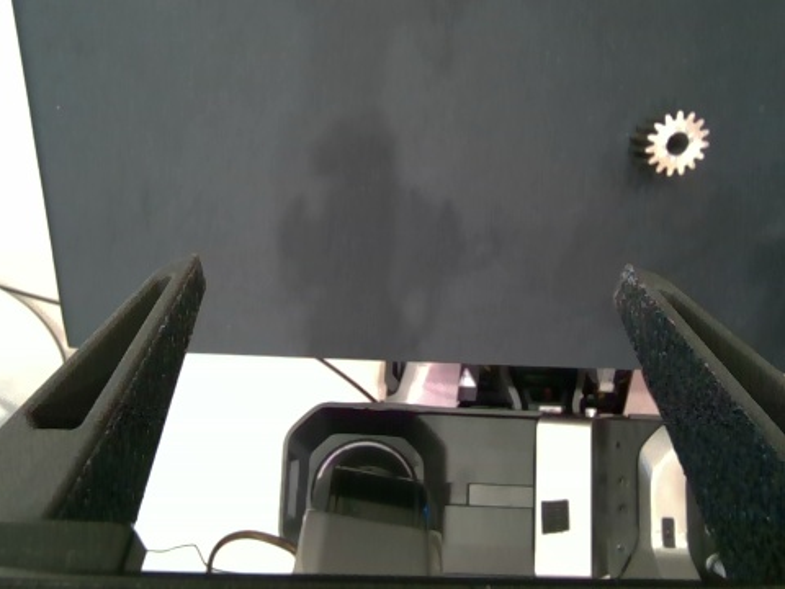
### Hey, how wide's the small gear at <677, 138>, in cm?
Roughly 4.2 cm.

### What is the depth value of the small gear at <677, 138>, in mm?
360 mm or so.

